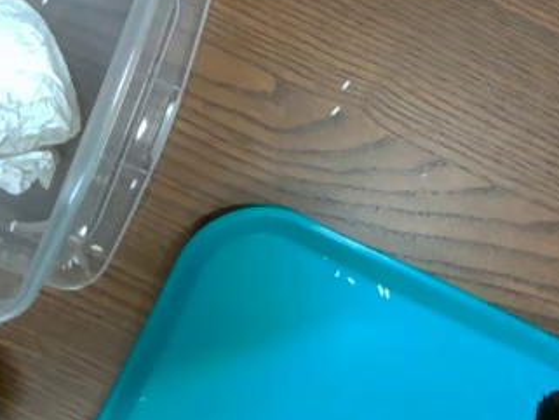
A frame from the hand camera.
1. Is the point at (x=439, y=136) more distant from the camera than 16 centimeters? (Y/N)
Y.
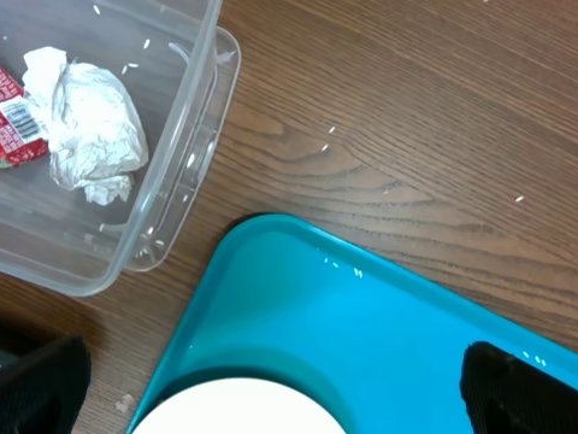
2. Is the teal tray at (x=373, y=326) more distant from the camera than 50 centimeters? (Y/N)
N.
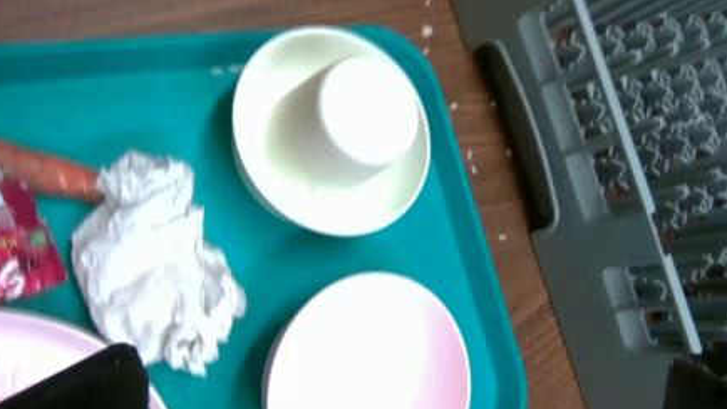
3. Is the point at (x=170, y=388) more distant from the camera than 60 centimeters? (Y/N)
N.
